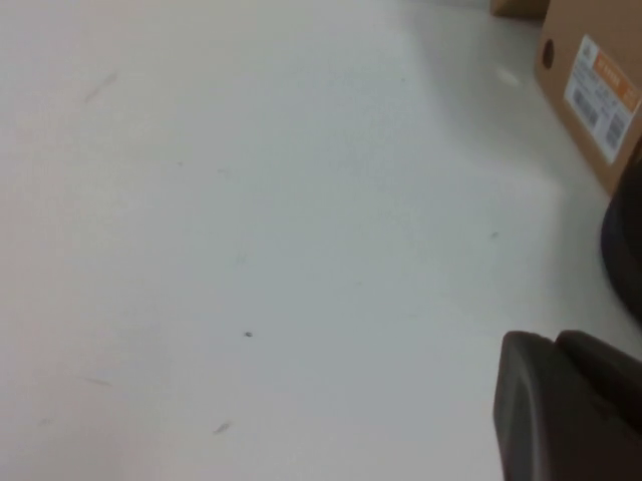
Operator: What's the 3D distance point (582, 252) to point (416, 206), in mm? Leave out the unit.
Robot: 85
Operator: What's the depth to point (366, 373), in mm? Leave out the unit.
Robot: 262
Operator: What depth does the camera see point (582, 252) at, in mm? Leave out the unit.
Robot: 307
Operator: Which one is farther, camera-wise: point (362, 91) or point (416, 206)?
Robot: point (362, 91)
